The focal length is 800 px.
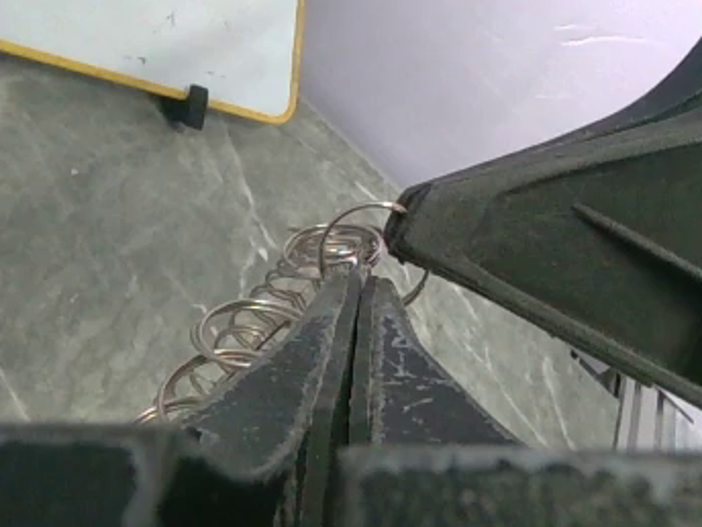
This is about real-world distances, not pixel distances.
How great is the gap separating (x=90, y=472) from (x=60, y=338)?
409mm

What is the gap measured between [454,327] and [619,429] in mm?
187

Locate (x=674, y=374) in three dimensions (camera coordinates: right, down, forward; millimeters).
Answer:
(66, 23, 161)

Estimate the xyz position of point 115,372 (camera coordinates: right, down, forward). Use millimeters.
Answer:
(-122, 56, 427)

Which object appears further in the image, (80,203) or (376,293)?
(80,203)

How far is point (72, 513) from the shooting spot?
0.034 meters

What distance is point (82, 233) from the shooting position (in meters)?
0.469

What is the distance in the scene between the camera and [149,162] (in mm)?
540

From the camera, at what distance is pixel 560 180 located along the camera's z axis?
152 millimetres

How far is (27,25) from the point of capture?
0.491 meters

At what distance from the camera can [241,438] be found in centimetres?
7.8

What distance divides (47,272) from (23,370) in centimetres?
6.3

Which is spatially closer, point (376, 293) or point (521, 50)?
point (376, 293)

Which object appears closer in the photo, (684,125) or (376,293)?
(376,293)

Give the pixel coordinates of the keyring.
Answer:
[278,301]

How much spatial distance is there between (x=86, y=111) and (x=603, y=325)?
44.9 centimetres

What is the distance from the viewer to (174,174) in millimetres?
547

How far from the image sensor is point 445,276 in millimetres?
149
